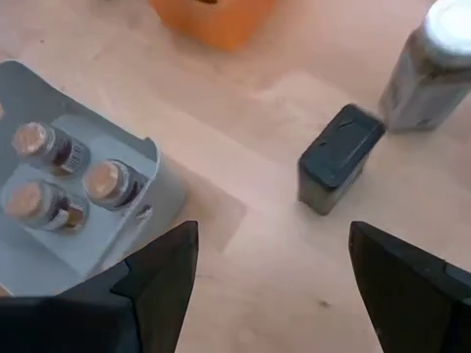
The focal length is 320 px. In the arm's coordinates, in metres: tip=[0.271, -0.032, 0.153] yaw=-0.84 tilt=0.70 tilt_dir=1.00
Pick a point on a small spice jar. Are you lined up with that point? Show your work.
Small spice jar: at (47, 147)
Spot straight below the gripper: (299, 260)
Offset right in the picture: about -0.205 m
Offset up in the picture: about 0.091 m
Picture right, in the arm's axes = (cos(yaw), sin(yaw)) = (cos(-0.84), sin(-0.84)) = (0.667, -0.745)
Picture up, in the arm's axes = (-sin(yaw), cos(yaw)) = (0.745, 0.667)
Move = offset right * picture right + offset up * picture up = -0.205 * (0.667, -0.745) + 0.091 * (0.745, 0.667) = (-0.069, 0.213) m
Target = tip + move = (0.271, -0.032) + (-0.069, 0.213) = (0.202, 0.181) m
Length of the move = sqrt((-0.069)^2 + 0.213^2) = 0.224 m
Lined up (within 0.02 m)? 0.224 >= 0.02, so no
